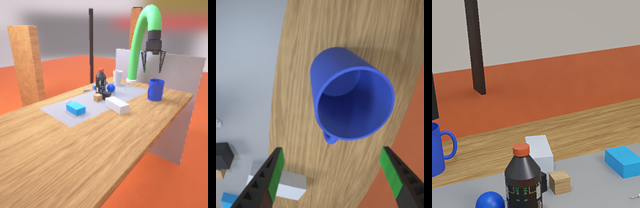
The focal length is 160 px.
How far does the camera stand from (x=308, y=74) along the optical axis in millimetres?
258

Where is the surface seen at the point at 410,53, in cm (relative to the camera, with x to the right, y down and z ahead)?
(16.1, -9.0, 25.4)

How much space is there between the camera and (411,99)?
42.96 inches

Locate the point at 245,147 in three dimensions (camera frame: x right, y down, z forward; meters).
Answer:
(-0.160, 0.093, 0.318)

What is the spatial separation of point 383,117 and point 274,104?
0.596 ft

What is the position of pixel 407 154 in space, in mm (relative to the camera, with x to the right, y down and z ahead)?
(849, 491, 1390)

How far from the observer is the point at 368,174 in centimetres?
40.2

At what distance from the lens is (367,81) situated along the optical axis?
23.2cm

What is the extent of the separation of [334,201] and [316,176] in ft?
0.521

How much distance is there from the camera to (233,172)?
14.03 inches

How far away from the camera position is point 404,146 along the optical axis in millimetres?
1331

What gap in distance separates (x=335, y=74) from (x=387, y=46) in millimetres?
158

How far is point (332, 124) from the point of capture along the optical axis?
0.635 ft

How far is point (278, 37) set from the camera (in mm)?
226

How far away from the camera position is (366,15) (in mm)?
220

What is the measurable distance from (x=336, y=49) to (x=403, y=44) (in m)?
0.124
